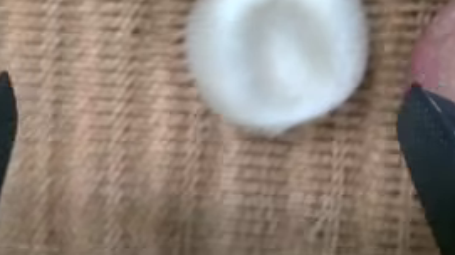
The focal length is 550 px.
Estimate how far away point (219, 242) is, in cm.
21.1
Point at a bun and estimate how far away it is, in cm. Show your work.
Location: (279, 41)
Edges: (193, 75), (361, 6)
Apparent size = √((361 - 193)² + (75 - 6)²) = 182 px
Real size ≈ 5.7 cm
Depth = focal length · real size / apparent size = 550 · 5.7 / 182 = 17.2 cm
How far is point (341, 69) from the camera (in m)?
0.173
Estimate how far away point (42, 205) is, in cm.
20.9
